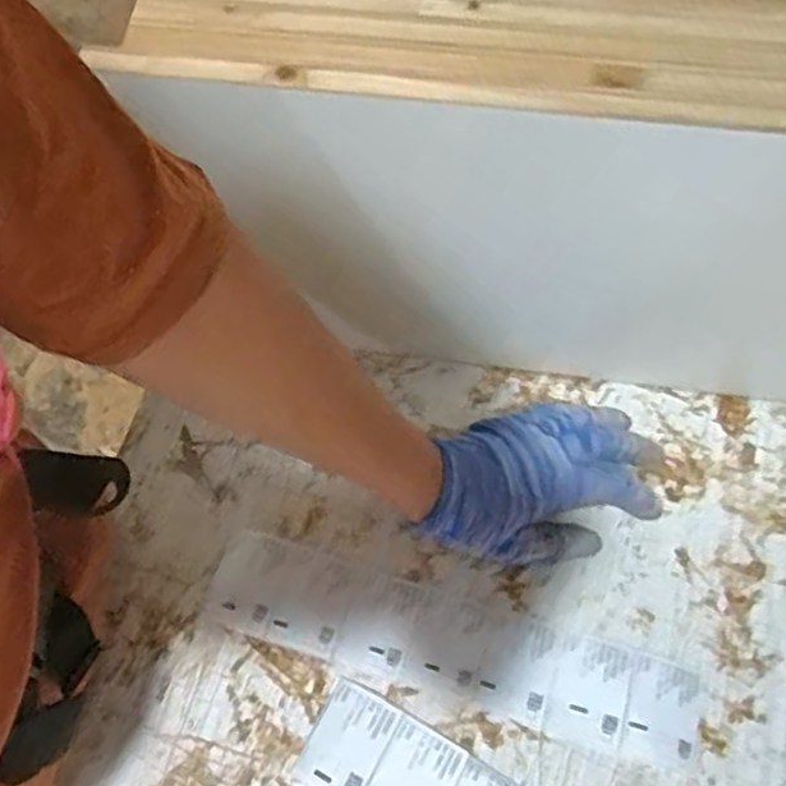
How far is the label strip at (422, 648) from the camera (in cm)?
47.3
